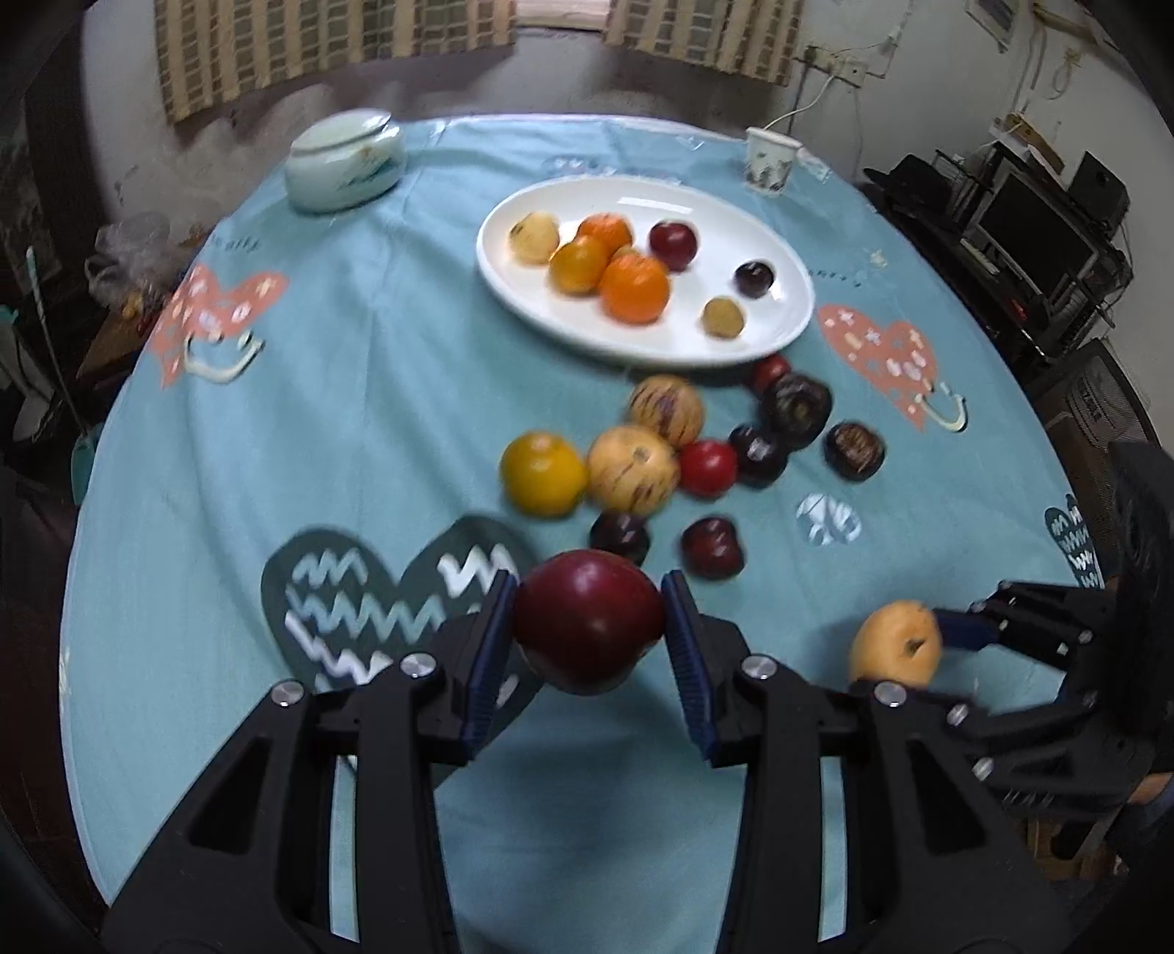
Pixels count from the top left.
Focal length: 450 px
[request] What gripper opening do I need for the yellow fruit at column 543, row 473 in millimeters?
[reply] To grasp the yellow fruit at column 543, row 473, the gripper must open about 39 millimeters.
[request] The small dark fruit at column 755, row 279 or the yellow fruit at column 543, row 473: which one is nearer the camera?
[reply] Between the small dark fruit at column 755, row 279 and the yellow fruit at column 543, row 473, the one that comes first in depth is the yellow fruit.
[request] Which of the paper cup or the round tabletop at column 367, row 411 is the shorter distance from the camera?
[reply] Of the round tabletop and the paper cup, the one nearer the lens is the round tabletop.
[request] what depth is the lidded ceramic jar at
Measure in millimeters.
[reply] Seen from the camera, the lidded ceramic jar lies at a depth of 310 millimeters.
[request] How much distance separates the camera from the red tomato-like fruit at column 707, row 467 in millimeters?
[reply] Judging by eye, the red tomato-like fruit at column 707, row 467 is 218 millimeters from the camera.
